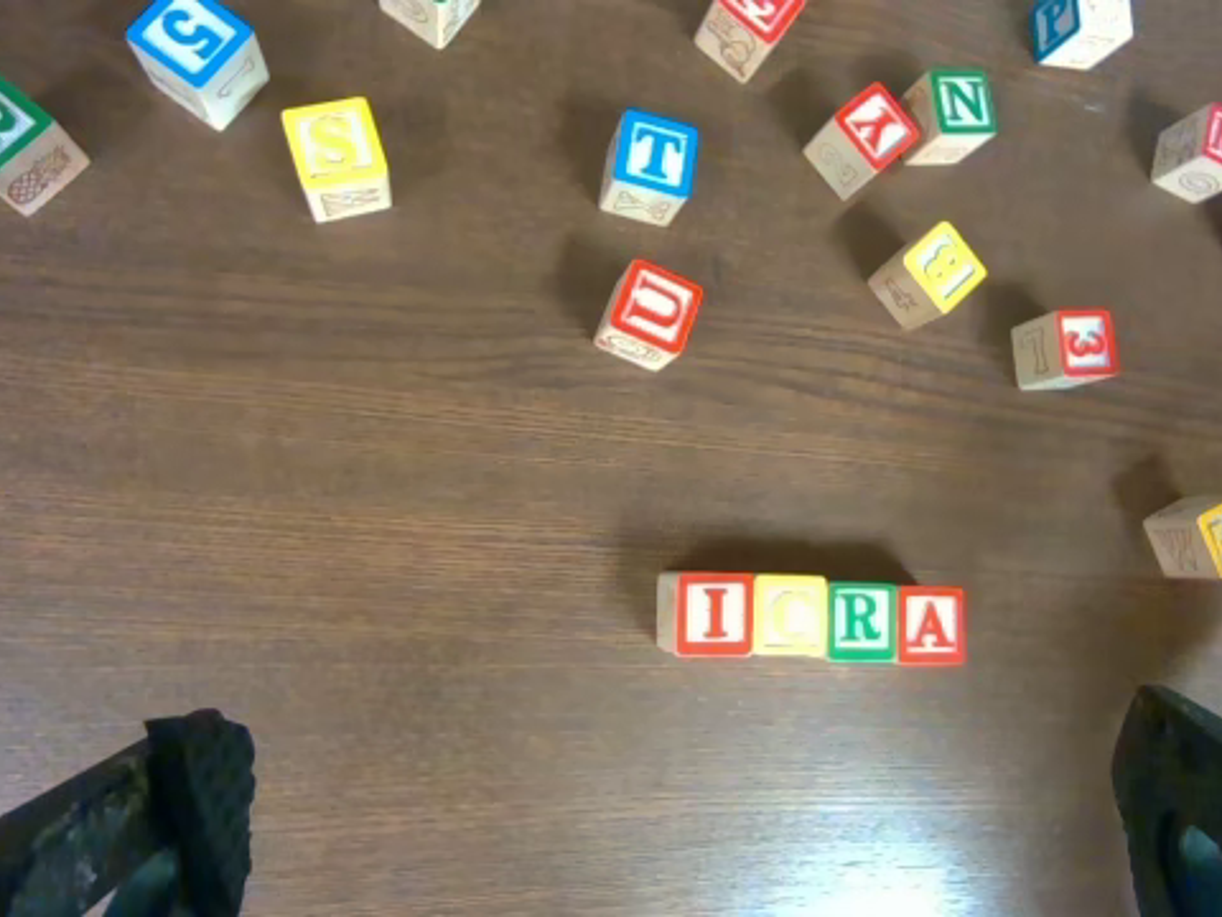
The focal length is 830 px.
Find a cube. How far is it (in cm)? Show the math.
Location: (332, 131)
Edges: (299, 170), (379, 147)
Size in the image = √((379 - 299)² + (170 - 147)²) = 83 px
Physical size ≈ 2.9 cm
Depth = focal length · physical size / size in the image = 830 · 2.9 / 83 = 29.0 cm
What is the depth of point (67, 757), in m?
0.279
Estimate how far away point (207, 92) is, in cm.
28.8
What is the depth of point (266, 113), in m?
0.318
